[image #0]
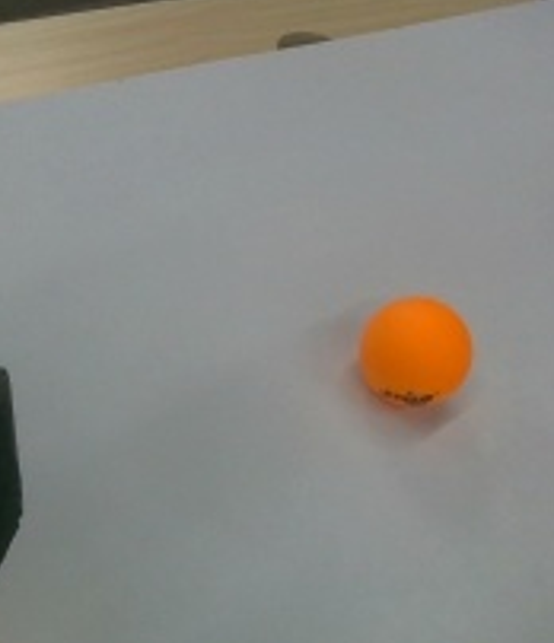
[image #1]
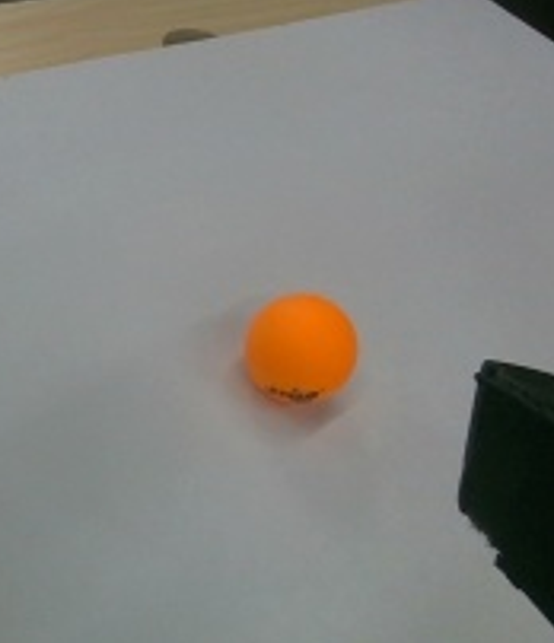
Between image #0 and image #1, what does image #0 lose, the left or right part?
right

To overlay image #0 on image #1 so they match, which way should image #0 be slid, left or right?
left

